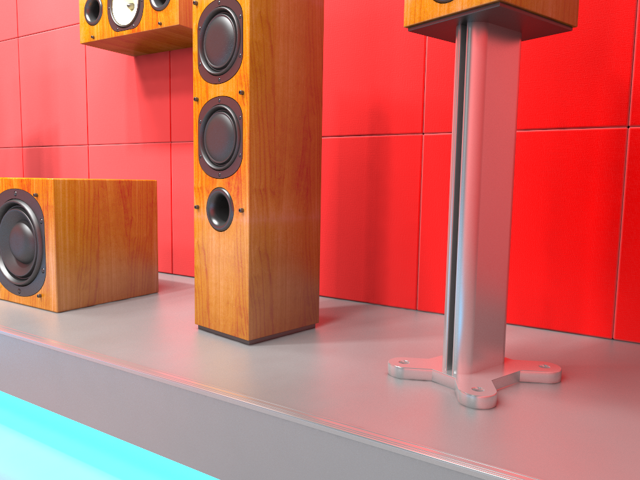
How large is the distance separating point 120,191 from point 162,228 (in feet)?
1.68

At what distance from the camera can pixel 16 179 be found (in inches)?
60.8

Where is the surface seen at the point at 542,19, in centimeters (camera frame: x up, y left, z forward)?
(37, -37, 92)

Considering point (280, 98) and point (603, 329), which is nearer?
point (280, 98)

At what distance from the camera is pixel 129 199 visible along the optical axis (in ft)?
5.45

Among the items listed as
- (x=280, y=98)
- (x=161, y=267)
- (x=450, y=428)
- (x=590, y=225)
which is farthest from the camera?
(x=161, y=267)

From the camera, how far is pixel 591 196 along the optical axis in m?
1.32

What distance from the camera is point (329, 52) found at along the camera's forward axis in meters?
1.68

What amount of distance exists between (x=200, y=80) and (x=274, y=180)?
30 cm

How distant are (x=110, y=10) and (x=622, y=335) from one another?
1.80 metres

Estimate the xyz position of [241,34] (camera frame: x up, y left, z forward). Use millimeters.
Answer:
(432, 165, 1168)

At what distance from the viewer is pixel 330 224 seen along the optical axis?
5.65 ft

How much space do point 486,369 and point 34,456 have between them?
989 millimetres

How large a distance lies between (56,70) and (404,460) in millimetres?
2327

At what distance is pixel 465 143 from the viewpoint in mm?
958

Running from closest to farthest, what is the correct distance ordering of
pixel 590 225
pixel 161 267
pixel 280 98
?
pixel 280 98 → pixel 590 225 → pixel 161 267

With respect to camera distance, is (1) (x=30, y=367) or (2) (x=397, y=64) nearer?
(1) (x=30, y=367)

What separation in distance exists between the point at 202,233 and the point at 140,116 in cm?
104

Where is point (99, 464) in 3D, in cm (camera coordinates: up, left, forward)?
(-48, 47, 119)

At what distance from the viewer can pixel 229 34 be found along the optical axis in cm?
119

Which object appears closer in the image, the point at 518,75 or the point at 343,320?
the point at 518,75

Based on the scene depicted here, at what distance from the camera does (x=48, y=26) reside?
2.42 m

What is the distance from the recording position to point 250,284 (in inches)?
47.7
